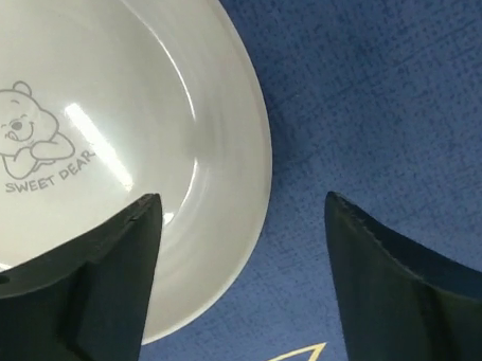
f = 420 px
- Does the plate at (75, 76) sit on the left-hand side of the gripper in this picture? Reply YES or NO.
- YES
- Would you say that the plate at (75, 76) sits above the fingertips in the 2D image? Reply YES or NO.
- YES
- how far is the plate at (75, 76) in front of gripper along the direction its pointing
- 1.5in
